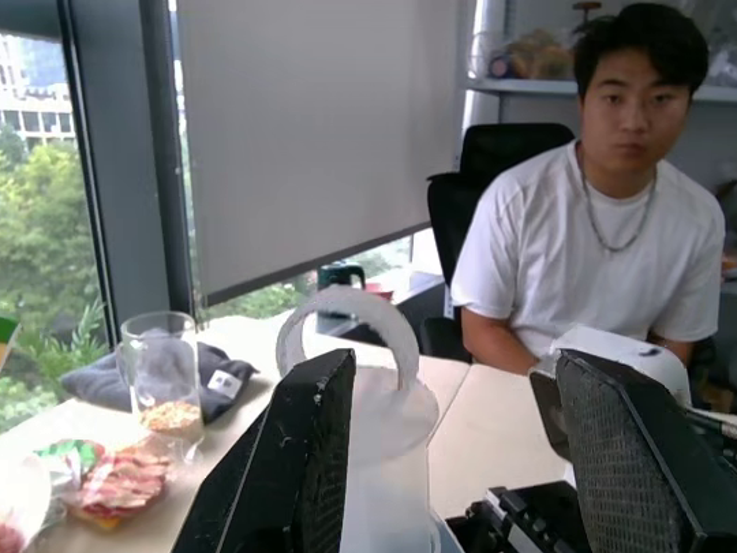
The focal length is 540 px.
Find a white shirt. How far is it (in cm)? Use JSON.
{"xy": [537, 271], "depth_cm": 97.0}
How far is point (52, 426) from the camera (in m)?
0.530
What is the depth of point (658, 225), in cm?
93.5
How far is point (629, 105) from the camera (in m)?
0.828
